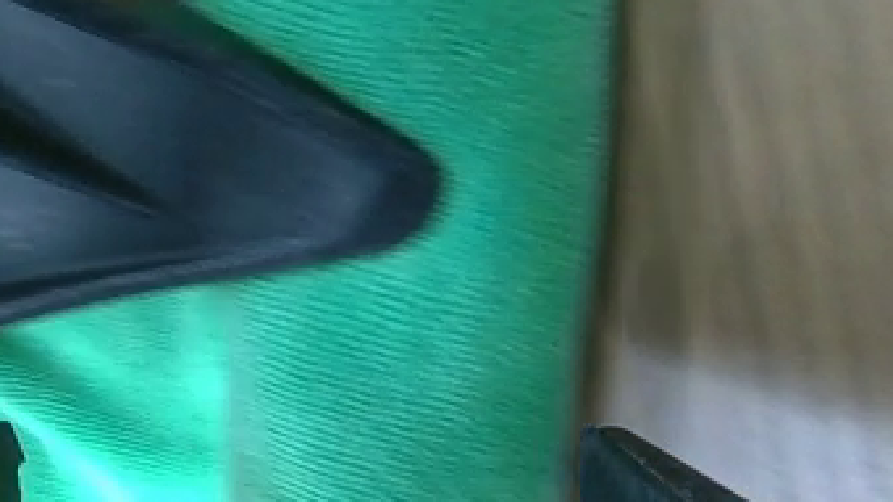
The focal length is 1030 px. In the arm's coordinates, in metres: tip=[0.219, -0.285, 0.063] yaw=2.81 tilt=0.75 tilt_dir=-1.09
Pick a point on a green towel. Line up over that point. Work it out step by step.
Green towel: pixel (332, 442)
Going straight down, the gripper lands at: (295, 444)
Gap right in the image ≈ 0.009 m
Gap up in the image ≈ 0.005 m
Image right, in the arm's axes = (cos(yaw), sin(yaw)) = (cos(2.81), sin(2.81)) = (-0.946, 0.326)
Image up, in the arm's axes = (-sin(yaw), cos(yaw)) = (-0.326, -0.946)
Move = gap right * image right + gap up * image up = 0.009 * (-0.946, 0.326) + 0.005 * (-0.326, -0.946) = (-0.010, -0.002) m
Target = tip + move = (0.219, -0.285) + (-0.010, -0.002) = (0.209, -0.287) m
Length of the move = sqrt((-0.010)^2 + (-0.002)^2) = 0.010 m
Lined up before moving (within 0.02 m)? 0.010 < 0.02, so yes
